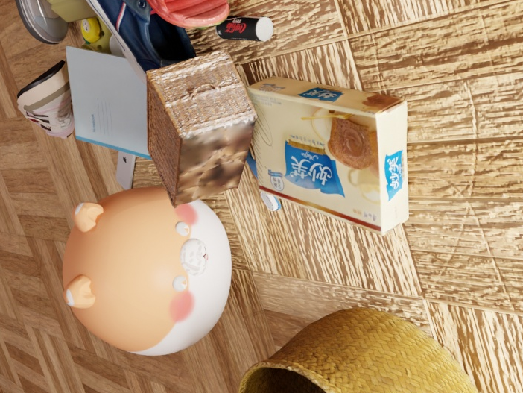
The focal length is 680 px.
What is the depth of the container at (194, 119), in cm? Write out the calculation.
Edges: (200, 56), (200, 199)
Physical size: about 19.6 cm
Size in the image = 199 - 56 = 143 px
Depth = focal length * physical size / size in the image = 680 * 19.6 / 143 = 93.2 cm
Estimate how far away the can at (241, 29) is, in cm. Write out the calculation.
Edges: (215, 29), (273, 29)
Physical size: about 7.6 cm
Size in the image = 273 - 215 = 58 px
Depth = focal length * physical size / size in the image = 680 * 7.6 / 58 = 89.1 cm
